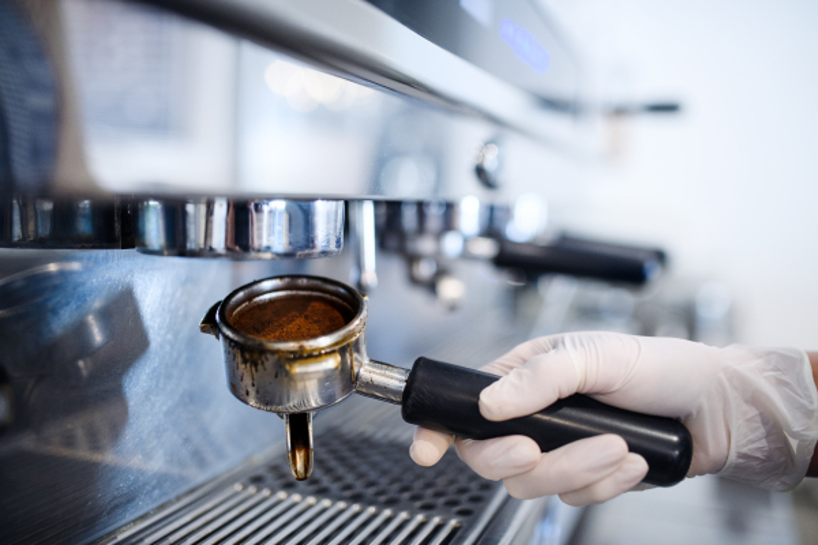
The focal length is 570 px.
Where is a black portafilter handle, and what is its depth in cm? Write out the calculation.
Position in the image: (548, 425)
Opposite edges: (404, 390), (690, 453)
Size in the image = √((690 - 404)² + (453 - 390)²) = 293 px
Physical size ≈ 12.7 cm
Depth = focal length × physical size / size in the image = 570 × 12.7 / 293 = 24.7 cm
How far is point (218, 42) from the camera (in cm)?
17.7
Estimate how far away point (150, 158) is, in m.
0.173
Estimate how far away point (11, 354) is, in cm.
24.9
